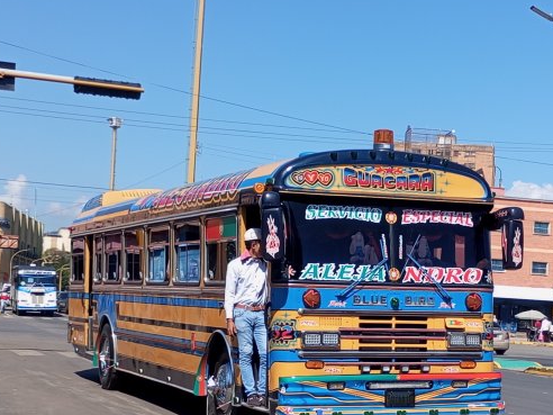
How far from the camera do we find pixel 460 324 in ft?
36.0

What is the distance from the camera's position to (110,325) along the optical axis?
55.4ft

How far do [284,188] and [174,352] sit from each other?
3.85 meters

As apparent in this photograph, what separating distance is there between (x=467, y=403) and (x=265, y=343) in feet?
7.57

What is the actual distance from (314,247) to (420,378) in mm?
1796

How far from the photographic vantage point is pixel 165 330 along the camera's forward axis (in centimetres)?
1382

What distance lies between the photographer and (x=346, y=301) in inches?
412

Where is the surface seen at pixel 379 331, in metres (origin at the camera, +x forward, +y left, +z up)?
(10.58, -1.08, -1.30)

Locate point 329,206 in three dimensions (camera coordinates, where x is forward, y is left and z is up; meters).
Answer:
(10.75, -0.57, 0.01)

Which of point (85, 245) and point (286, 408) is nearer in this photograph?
point (286, 408)

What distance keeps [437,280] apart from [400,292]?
1.70 ft

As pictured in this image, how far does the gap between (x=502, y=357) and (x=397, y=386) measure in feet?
88.8

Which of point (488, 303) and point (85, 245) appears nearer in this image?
point (488, 303)

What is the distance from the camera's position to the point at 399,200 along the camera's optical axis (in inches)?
433

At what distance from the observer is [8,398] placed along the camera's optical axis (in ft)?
47.4

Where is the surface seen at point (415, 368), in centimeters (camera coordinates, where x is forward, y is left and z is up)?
(1065, -147, -171)

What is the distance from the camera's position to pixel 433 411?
35.0 ft

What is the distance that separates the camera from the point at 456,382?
10832mm

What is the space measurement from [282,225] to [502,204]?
65.8m

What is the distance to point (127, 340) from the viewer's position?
15915mm
